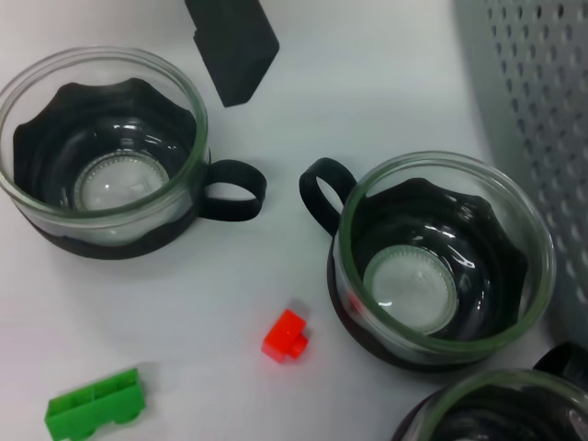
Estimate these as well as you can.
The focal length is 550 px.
Q1. Taking depth into account, what's the distance between the green block at x=96, y=404 and the small red block at x=286, y=334?
A: 11 centimetres
B: 7 centimetres
A1. B

Q2. Planning a pinch grasp: is the small red block at x=286, y=334 narrower than the 4 centimetres finger gap?
A: No
B: Yes
A2. B

